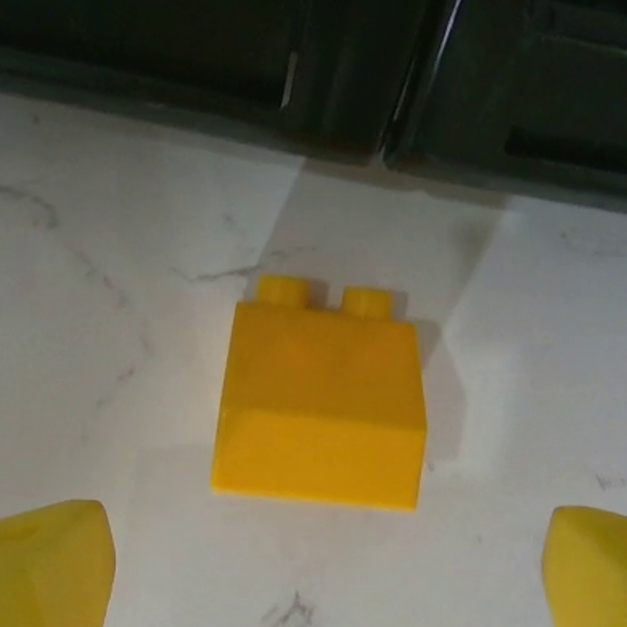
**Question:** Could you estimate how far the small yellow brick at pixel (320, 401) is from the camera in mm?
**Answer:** approx. 95mm

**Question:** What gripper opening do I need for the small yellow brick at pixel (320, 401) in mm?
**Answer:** approx. 31mm

